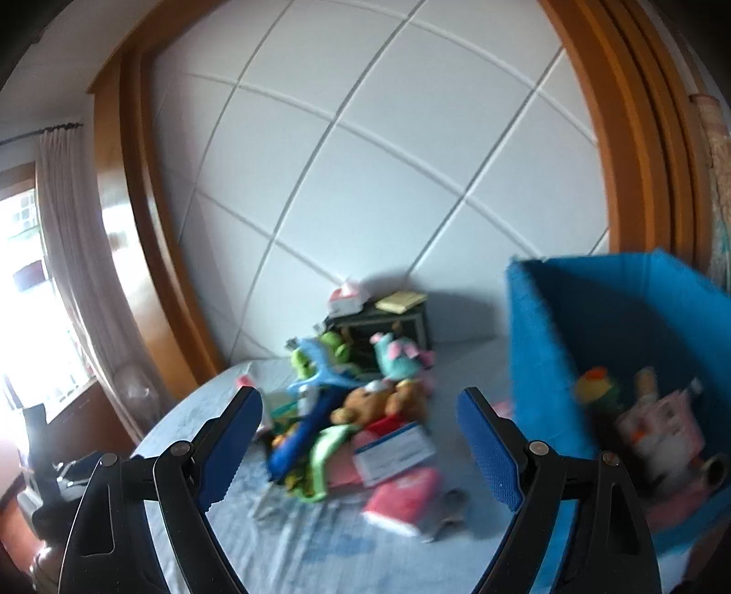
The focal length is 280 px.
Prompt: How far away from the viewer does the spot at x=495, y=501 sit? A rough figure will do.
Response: Roughly 0.35 m

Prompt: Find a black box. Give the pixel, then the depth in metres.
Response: x=378, y=322, 0.73 m

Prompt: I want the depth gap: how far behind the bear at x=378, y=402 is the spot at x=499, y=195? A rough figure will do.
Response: Roughly 0.10 m

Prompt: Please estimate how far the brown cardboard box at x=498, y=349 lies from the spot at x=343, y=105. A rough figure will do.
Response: This image doesn't seem to have a brown cardboard box in it.

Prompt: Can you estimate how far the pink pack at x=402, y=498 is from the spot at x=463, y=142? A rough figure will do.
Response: Roughly 0.81 m

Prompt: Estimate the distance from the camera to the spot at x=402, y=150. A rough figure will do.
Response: Roughly 0.67 m

